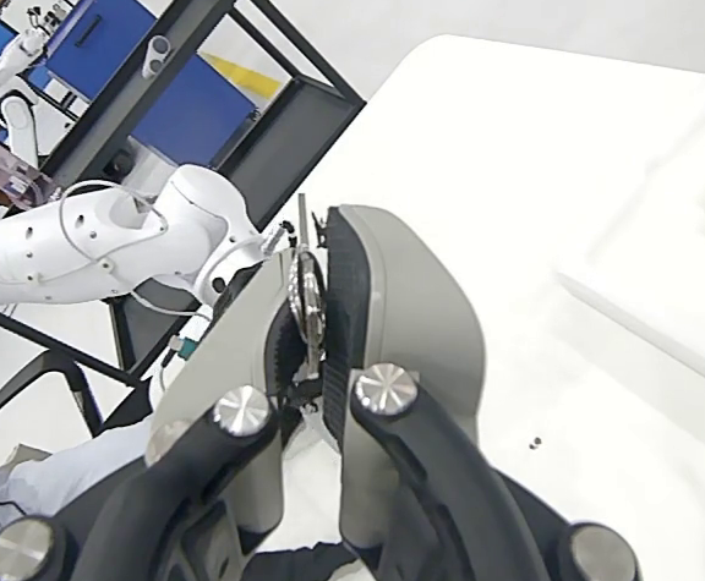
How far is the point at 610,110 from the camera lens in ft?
1.617

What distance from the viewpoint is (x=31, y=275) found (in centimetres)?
49.0

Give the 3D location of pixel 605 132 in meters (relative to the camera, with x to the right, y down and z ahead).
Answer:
(0.214, -0.135, 0.487)

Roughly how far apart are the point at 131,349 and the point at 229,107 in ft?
4.334

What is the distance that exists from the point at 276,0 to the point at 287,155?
2039 millimetres

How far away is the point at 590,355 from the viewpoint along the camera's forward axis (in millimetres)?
417

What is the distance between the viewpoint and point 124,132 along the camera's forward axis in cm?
99.2

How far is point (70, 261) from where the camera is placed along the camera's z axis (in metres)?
0.489

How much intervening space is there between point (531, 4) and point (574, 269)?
1.391 m

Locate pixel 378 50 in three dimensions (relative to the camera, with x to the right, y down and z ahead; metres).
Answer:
(0.086, -0.830, 1.949)

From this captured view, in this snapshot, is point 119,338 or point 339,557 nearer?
point 339,557

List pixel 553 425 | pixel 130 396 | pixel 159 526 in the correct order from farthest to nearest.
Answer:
pixel 130 396 > pixel 553 425 > pixel 159 526

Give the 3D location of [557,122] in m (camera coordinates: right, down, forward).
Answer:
(0.188, -0.155, 0.527)

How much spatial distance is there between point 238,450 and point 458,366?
39 mm

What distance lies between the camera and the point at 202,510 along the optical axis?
0.077 meters

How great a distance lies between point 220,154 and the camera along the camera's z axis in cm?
229.9

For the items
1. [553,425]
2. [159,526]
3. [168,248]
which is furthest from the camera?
[168,248]

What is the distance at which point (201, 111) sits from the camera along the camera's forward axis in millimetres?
2235

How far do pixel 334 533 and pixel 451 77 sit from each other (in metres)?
0.495

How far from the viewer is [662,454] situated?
0.358 metres

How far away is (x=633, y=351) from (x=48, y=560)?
39.9 cm

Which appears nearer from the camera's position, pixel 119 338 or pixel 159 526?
pixel 159 526

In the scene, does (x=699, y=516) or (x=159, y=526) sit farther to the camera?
(x=699, y=516)
